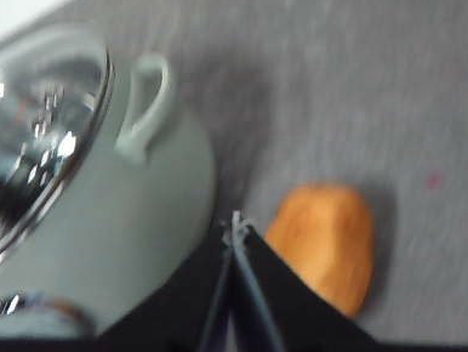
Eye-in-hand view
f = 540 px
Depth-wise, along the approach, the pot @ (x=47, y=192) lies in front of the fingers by 6 inches.
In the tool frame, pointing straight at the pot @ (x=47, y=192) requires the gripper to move down.
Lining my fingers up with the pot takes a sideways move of 4 inches to the left.
